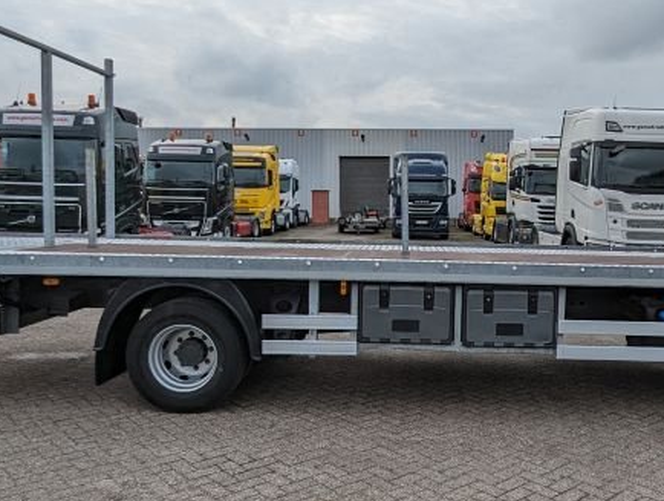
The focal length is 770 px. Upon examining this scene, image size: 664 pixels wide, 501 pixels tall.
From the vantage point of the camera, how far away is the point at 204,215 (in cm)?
1794

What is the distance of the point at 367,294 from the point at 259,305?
0.84 meters

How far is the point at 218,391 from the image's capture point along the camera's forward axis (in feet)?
19.2

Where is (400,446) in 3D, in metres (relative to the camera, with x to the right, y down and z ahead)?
(0.47, 1.31, 5.12)

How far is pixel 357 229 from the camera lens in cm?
2971

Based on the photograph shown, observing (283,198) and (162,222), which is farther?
(283,198)

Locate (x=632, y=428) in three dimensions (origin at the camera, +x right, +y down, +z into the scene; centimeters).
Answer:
(223, 131, 547)

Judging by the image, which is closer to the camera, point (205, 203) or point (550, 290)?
point (550, 290)

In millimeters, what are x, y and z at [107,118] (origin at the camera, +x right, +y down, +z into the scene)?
(-2194, -1310, 7891)

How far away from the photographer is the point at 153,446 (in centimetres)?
518

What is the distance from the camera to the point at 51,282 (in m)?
6.11

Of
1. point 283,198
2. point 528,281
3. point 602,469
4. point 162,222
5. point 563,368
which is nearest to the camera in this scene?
point 602,469

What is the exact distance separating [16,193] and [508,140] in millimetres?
28250

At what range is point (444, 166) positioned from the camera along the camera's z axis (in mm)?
24275

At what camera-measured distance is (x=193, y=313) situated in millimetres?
5814

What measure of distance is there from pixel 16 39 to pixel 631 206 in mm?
8865

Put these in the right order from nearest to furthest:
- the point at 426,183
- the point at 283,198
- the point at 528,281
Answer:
the point at 528,281 → the point at 426,183 → the point at 283,198

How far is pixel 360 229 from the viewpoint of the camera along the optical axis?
29528 millimetres

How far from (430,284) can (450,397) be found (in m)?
1.19

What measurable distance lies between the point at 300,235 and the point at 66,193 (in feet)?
54.3

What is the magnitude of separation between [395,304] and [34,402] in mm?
2984

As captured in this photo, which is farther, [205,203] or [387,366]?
[205,203]

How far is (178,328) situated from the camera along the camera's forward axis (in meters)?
5.92
